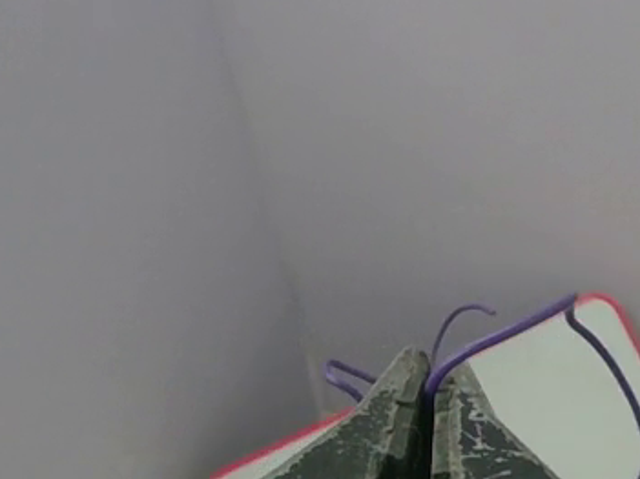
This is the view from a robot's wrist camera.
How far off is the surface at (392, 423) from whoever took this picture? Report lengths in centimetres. around 10.1 centimetres
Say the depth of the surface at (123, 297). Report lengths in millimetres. around 639 millimetres
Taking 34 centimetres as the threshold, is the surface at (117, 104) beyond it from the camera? yes
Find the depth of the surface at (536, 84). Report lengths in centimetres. around 66.4 centimetres
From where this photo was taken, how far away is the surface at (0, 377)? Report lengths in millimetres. around 531 millimetres
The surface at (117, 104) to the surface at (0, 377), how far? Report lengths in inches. around 8.4 inches
